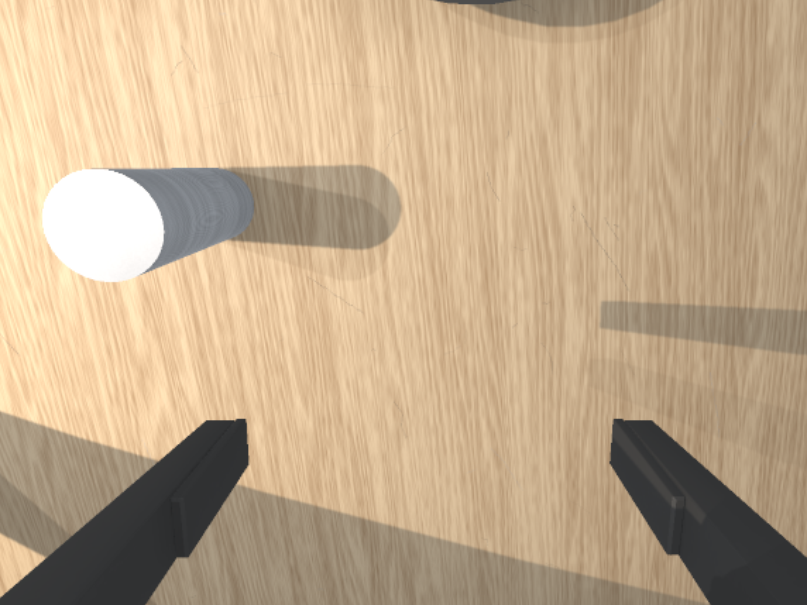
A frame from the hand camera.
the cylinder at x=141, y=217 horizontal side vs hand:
Left
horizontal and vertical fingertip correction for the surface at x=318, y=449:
Left 7.0 cm, down 9.9 cm
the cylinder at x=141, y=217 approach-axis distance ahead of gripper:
4.9 cm
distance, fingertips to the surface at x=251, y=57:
20.3 cm
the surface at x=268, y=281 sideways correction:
Left 9.2 cm
